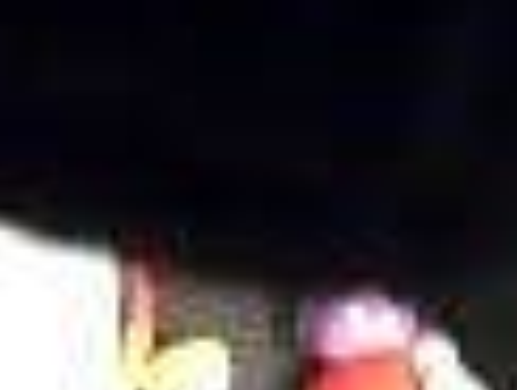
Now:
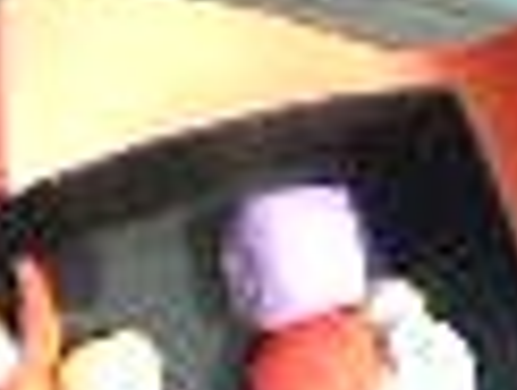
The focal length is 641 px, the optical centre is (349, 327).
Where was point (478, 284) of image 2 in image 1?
[509, 346]
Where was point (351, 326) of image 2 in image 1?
[396, 366]
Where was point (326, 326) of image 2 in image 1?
[374, 362]
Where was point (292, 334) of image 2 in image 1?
[345, 365]
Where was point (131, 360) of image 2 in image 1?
[209, 364]
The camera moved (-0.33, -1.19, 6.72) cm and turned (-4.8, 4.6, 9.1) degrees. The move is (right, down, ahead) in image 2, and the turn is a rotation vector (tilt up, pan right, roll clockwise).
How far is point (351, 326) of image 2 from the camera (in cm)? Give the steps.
In image 1: (396, 366)
Lens distortion: small
Corrected for the turn = (396, 366) rotated by (4.8, -4.6, -9.1) degrees = (346, 309)
Shift in y = 309 − 326 = -17 px
Pixels from centre = 309 − 327 = -18 px
Depth = (focal length × move down − pixels from centre × move ahead) / shift = (641 × (-1.19) − (-18) × 6.72) / (-17) = (-762.79 − (-120.96)) / (-17) = -641.83 / (-17) = 37.8 cm
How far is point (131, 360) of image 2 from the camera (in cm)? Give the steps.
In image 1: (209, 364)
Lens distortion: too large to triangulate
Depth ≈ 32.7 cm
